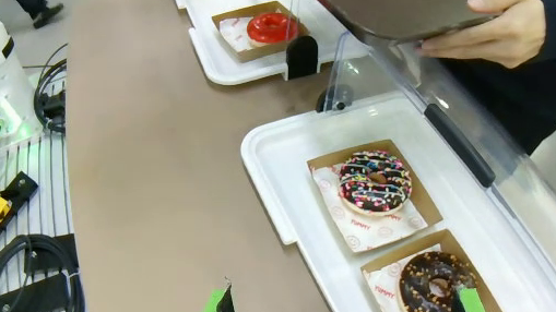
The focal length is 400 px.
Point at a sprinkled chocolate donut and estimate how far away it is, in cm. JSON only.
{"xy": [374, 179], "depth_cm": 49.5}
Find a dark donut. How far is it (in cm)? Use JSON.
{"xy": [437, 266], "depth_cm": 44.3}
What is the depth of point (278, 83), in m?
0.63
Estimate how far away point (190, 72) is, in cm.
62.6
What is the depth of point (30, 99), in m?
0.68
